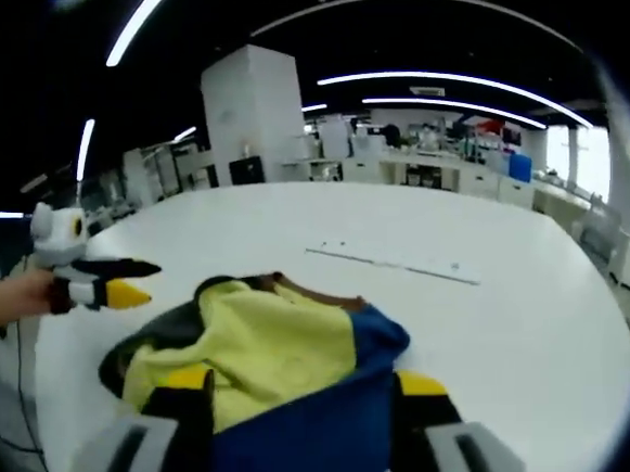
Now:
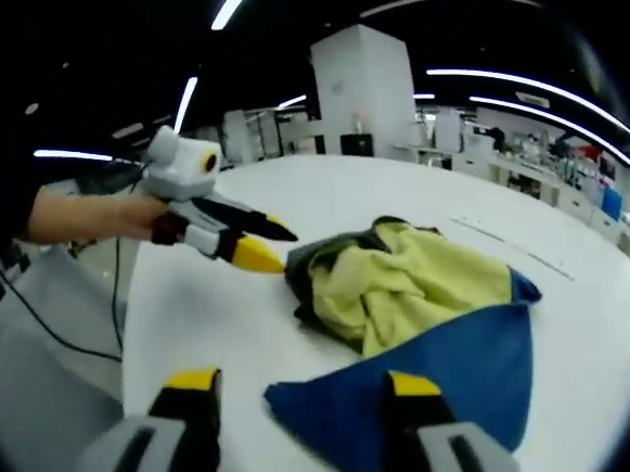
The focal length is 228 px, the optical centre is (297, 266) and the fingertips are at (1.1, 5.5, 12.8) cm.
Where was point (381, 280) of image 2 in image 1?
[164, 383]
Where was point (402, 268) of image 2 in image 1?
[196, 360]
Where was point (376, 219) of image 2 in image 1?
[202, 284]
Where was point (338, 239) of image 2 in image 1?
[141, 335]
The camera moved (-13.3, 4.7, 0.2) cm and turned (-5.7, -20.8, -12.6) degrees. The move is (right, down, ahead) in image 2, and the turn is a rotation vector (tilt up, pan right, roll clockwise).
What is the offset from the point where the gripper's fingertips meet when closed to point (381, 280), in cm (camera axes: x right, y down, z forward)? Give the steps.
Same point in image 1: (164, 383)
Lens distortion: too large to triangulate
Depth: about 18.5 cm
Right of the camera: about 7.1 cm
Down from the camera: about 1.2 cm
From the fingertips = (right, down, depth) - fingertips = (7.1, 1.2, 18.5) - (1.1, 5.5, 12.8) = (6.0, -4.3, 5.7) cm
Is that point where the fingertips would close? no
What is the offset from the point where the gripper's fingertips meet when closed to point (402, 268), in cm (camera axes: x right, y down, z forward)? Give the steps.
Same point in image 1: (196, 360)
Lens distortion: too large to triangulate
Depth: about 19.9 cm
Right of the camera: about 9.9 cm
Down from the camera: about 0.2 cm
From the fingertips = (right, down, depth) - fingertips = (9.9, 0.2, 19.9) - (1.1, 5.5, 12.8) = (8.8, -5.3, 7.1) cm
Is that point where the fingertips would close? no
